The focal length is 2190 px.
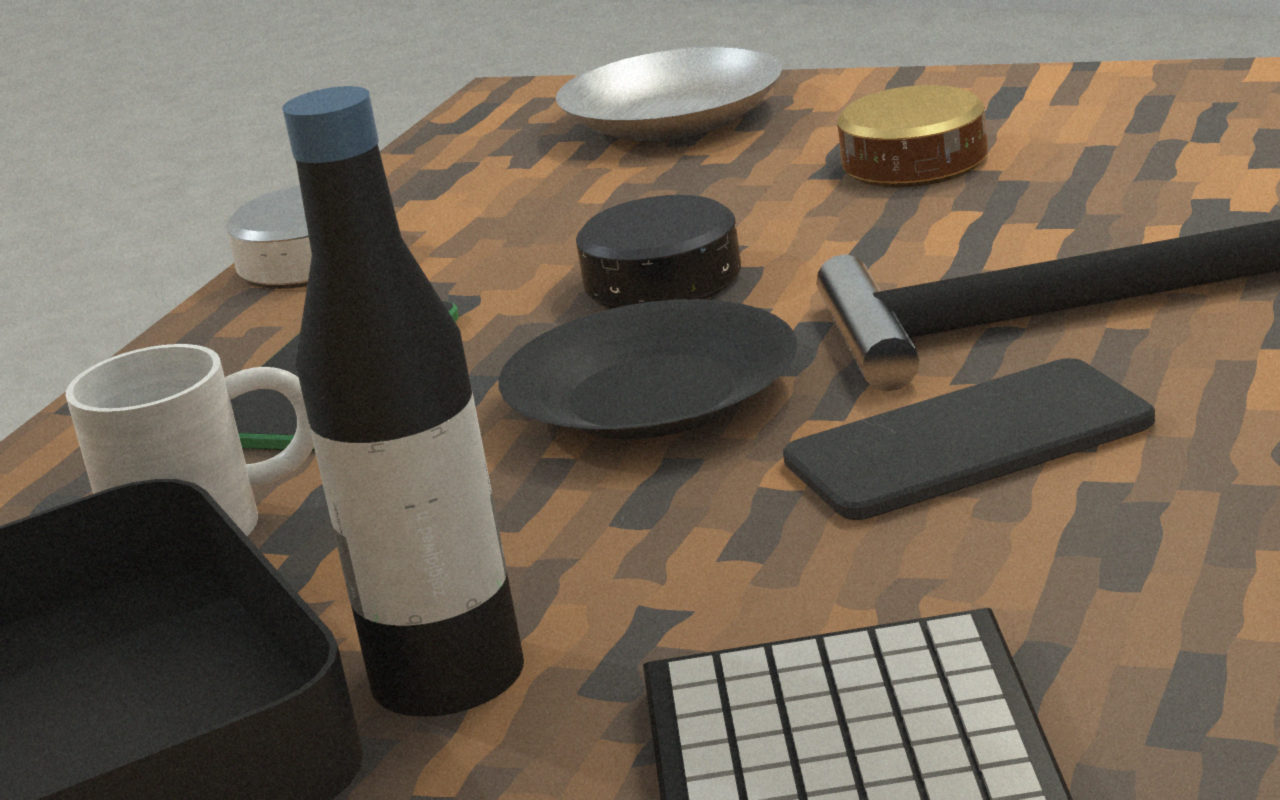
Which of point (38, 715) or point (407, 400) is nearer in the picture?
point (407, 400)

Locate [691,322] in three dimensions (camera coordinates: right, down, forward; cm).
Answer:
(2.5, -3.8, 108.4)

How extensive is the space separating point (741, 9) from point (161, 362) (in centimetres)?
400.7

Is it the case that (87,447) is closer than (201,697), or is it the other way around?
(201,697)

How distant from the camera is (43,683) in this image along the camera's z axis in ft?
2.87

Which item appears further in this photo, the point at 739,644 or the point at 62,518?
the point at 62,518

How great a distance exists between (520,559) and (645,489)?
0.07m

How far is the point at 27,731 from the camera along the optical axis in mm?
843

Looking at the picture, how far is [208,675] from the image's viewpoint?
0.86m

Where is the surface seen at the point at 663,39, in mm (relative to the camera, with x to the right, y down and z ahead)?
(51, -781, 4747)

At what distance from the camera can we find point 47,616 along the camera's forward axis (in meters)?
0.93

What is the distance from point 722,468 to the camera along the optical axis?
96.6 cm

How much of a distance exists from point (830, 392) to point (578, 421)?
0.12 meters

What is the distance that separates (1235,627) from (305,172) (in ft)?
1.21

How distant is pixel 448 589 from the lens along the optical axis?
79.7 cm

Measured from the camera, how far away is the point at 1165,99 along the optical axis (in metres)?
1.32

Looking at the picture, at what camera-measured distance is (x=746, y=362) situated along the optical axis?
1.04 meters
